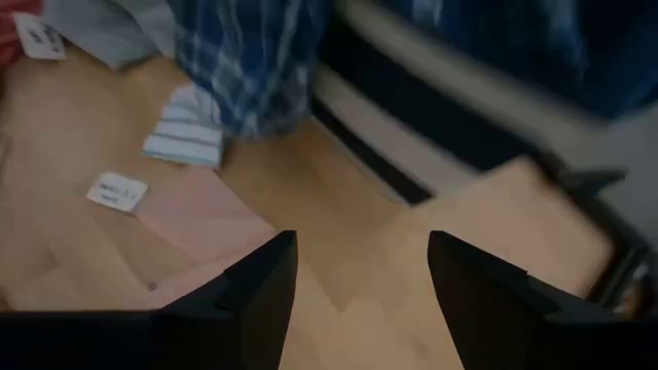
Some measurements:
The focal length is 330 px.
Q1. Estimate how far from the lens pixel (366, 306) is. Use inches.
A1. From where the picture was taken, pixel (366, 306) is about 13.7 in away.

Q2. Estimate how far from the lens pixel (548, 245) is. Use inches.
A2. From where the picture was taken, pixel (548, 245) is about 16.8 in away.

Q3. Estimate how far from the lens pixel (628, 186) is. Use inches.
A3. From where the picture was taken, pixel (628, 186) is about 16.5 in away.

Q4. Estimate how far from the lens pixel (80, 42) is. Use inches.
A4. From where the picture was taken, pixel (80, 42) is about 14.7 in away.

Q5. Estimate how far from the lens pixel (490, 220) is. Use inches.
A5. From where the picture was taken, pixel (490, 220) is about 16.7 in away.

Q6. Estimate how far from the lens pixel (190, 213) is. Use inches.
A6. From where the picture was taken, pixel (190, 213) is about 13.7 in away.

